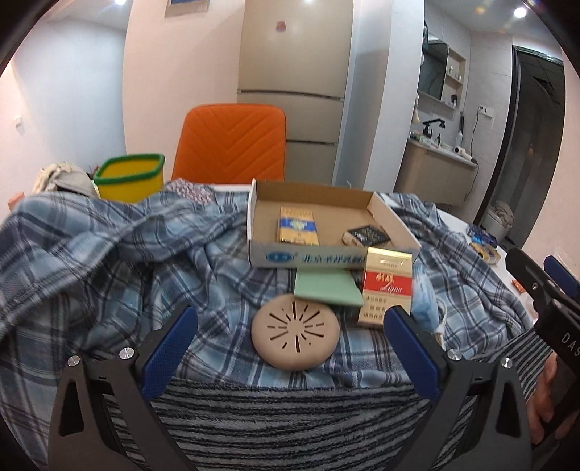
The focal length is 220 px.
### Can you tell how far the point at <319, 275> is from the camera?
0.255m

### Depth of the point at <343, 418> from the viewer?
0.107m

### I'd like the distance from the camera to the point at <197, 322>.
0.105m

